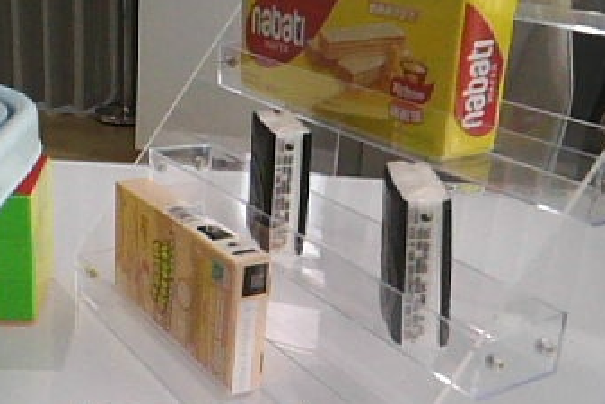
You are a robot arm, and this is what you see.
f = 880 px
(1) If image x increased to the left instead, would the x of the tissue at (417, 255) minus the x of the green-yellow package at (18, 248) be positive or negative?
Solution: negative
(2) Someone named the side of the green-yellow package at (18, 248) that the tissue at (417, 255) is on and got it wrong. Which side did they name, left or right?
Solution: left
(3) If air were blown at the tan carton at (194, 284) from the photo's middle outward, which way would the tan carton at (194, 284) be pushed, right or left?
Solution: left
